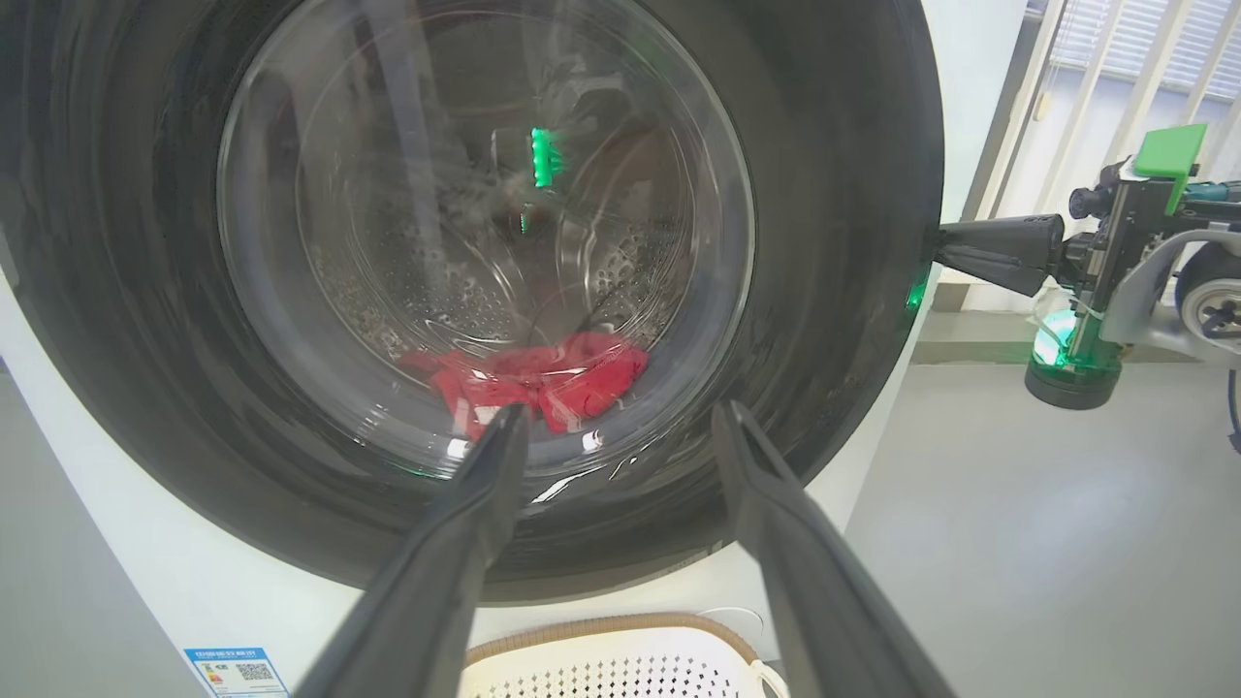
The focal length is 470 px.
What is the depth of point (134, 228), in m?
0.226
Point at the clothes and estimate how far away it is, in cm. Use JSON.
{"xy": [543, 373], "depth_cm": 39.5}
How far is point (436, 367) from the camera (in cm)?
39.2
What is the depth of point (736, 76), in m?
0.236
